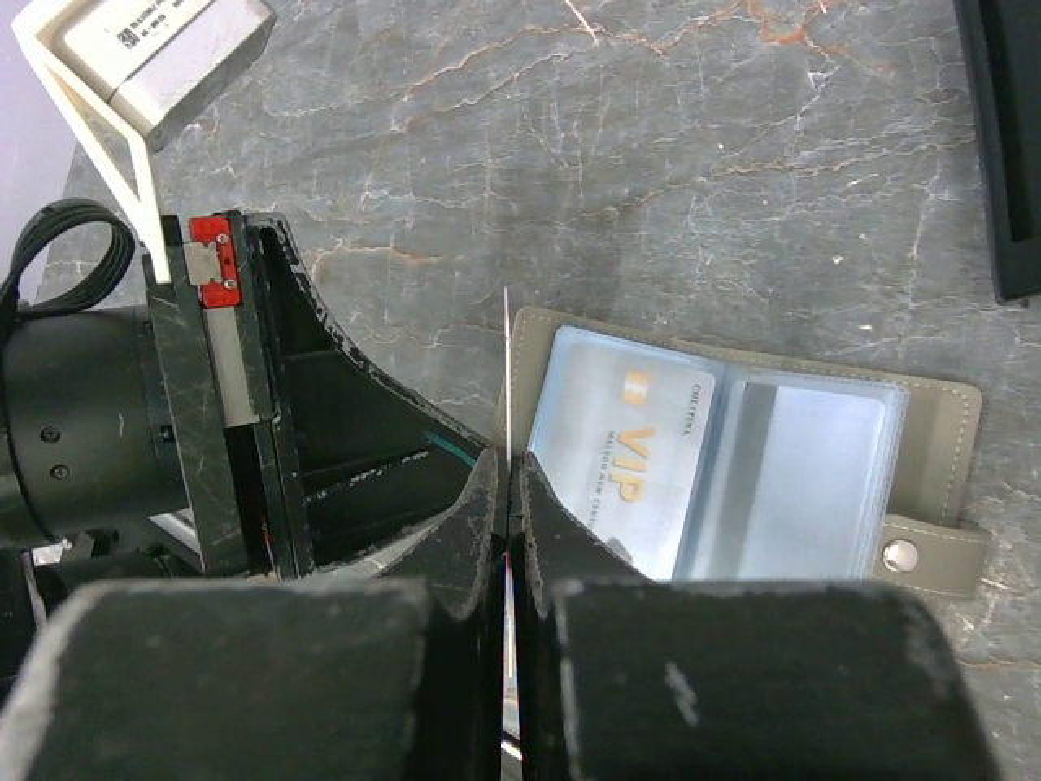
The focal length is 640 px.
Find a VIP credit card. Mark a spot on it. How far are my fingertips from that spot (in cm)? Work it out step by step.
Where the fingertips would meet: pixel (508, 468), depth ≈ 14.9 cm
VIP credit card: pixel (623, 410), depth ≈ 22.8 cm
Forward = object depth − fingertip depth = 22.8 − 14.9 = 7.9 cm
Right of the fingertips ≈ 4.0 cm
Down from the fingertips ≈ -1.1 cm
Straight-line distance = √(forward² + right² + down²) = √(7.9² + 4.0² + (-1.1)²) = 8.9 cm
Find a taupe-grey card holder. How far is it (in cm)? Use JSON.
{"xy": [934, 557], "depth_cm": 19.3}
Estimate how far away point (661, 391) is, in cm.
22.8
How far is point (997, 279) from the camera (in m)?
0.177
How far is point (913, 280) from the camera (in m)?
0.211
